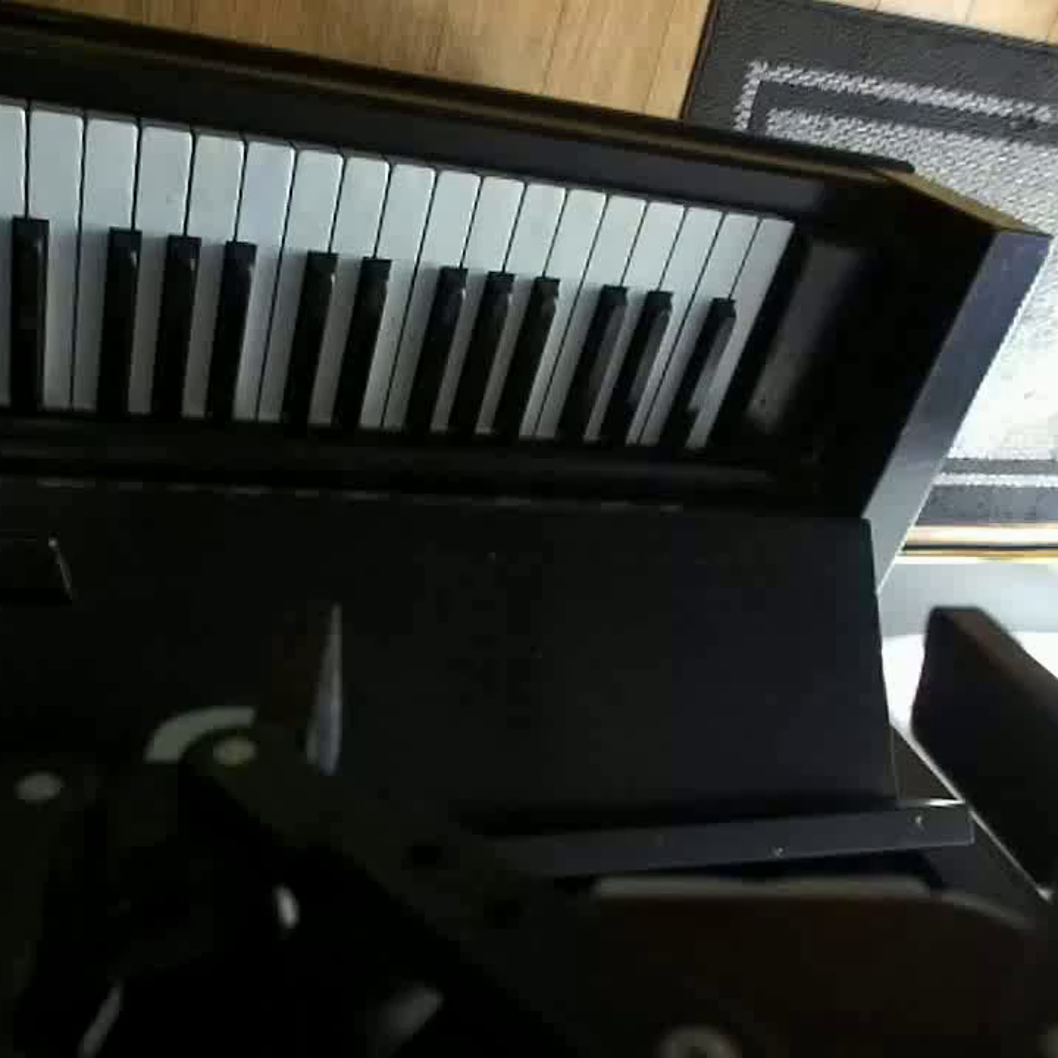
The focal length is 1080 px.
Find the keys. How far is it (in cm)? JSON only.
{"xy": [134, 281], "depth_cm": 51.9}
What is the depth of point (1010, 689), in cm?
13.5
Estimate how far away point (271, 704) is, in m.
0.13
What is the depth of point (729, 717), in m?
0.56
